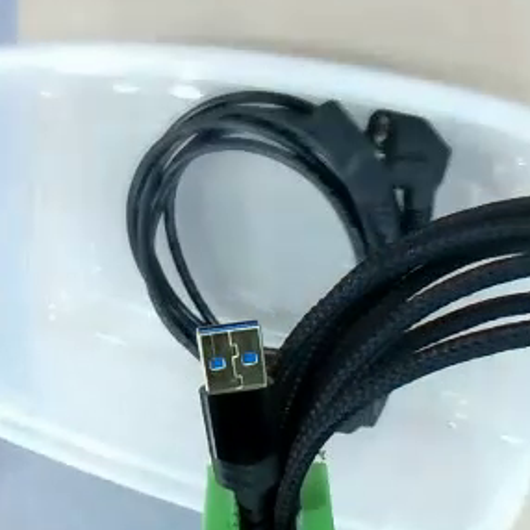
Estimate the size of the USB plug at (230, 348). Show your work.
Physical size ≈ 1.2 cm
Edge pixels: (228, 325), (236, 391)
Apparent size = √((236 − 228)² + (391 − 325)²) = 66 px
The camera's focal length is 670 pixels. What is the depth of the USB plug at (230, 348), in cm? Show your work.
Depth = focal length × physical size / apparent size = 670 × 1.2 / 66 = 12.2 cm
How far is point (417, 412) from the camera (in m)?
0.393
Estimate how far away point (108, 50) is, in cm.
25.4
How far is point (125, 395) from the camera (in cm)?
40.6
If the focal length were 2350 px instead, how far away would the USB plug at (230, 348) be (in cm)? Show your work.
Depth = focal length × physical size / apparent size = 2350 × 1.2 / 66 = 42.7 cm
